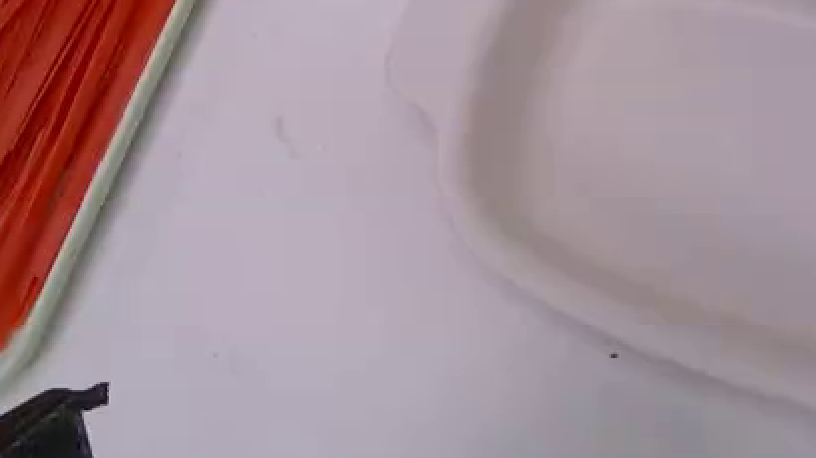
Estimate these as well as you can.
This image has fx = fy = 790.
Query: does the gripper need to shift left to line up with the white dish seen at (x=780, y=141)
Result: Nope
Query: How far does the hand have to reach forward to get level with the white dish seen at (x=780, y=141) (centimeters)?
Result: Estimated 16.1 cm.
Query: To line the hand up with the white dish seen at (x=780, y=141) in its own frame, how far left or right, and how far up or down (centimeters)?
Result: The gripper should go 10.1 cm to the right and 3.9 cm down.
